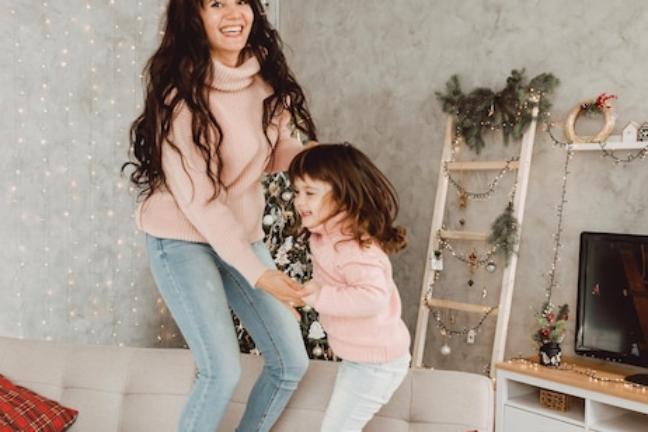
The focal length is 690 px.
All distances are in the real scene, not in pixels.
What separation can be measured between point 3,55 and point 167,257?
8.57 feet

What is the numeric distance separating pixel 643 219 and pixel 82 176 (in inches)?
120

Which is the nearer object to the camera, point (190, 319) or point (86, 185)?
point (190, 319)

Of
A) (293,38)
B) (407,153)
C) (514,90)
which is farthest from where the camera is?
(293,38)

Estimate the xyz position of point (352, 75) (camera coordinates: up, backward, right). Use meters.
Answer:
(0.94, -4.62, 0.19)

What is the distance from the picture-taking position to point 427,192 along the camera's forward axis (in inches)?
163

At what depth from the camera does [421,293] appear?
13.5 ft

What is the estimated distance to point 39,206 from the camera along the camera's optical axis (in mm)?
3945

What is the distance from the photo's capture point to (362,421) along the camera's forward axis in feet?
5.77

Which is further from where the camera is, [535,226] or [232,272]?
[535,226]

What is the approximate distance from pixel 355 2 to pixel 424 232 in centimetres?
162

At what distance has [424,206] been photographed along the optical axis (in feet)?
13.6

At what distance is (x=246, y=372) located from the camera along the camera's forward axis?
2080mm

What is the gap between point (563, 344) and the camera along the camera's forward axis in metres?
3.45

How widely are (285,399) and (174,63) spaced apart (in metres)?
0.94

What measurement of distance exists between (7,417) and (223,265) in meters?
0.81

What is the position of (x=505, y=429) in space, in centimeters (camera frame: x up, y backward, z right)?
(-100, -321, 85)

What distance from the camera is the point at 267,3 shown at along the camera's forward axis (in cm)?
493

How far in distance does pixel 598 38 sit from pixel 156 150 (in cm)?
244

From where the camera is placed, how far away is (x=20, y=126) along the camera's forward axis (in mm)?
3872

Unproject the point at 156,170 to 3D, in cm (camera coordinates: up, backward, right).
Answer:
(12, -181, -44)

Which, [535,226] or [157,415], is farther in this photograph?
[535,226]

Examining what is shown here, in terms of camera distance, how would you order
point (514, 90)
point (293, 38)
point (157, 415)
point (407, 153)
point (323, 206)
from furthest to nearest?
point (293, 38)
point (407, 153)
point (514, 90)
point (157, 415)
point (323, 206)
